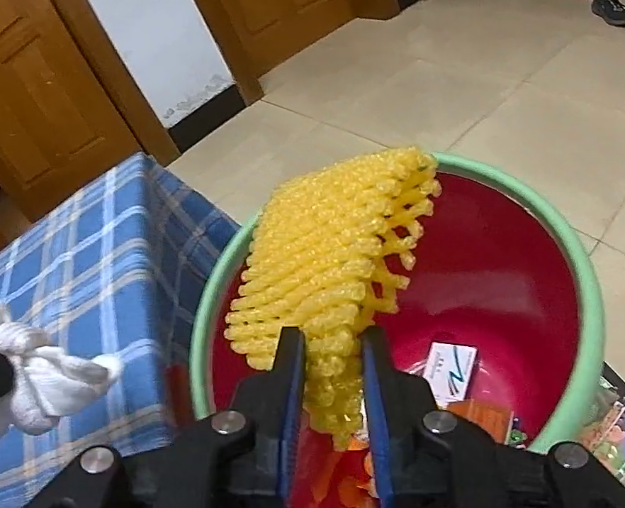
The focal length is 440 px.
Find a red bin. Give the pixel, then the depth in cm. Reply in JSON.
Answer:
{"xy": [506, 275], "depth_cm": 30.7}

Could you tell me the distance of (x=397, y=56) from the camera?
161.9 centimetres

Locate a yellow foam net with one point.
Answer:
[328, 262]

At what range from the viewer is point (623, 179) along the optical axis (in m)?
0.816

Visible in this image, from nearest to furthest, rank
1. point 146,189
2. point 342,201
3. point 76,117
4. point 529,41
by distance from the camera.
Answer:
point 342,201
point 146,189
point 529,41
point 76,117

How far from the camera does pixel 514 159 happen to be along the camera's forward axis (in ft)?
3.281

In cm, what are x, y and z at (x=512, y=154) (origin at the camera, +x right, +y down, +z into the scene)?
(51.4, -25.2, 101.4)

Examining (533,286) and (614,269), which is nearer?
(533,286)

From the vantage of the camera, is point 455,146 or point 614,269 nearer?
point 614,269

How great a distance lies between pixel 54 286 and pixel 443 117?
1.182 meters

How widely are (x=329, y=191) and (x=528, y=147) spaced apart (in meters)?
1.067

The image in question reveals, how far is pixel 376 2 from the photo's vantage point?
76.43 inches

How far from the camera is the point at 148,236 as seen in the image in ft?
1.083

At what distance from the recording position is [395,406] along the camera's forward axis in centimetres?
8.5

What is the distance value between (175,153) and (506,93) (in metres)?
1.273

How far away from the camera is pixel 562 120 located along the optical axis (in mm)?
1025

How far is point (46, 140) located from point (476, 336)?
6.390 feet

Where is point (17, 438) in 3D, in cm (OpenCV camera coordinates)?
(-20.3, 12.9, 22.8)

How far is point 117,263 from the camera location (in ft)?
1.011
